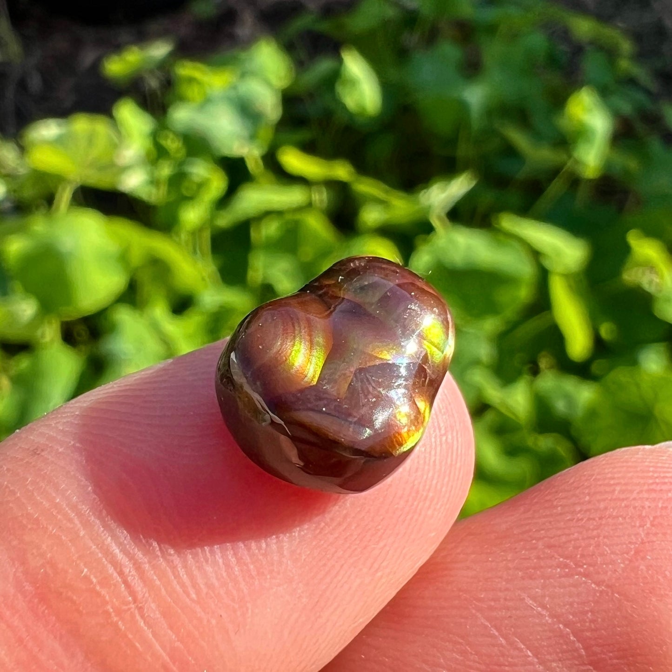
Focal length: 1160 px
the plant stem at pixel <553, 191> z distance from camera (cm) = 40.8
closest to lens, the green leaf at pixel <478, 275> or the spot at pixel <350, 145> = green leaf at pixel <478, 275>
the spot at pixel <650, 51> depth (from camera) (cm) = 51.0
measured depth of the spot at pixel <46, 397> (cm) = 34.2
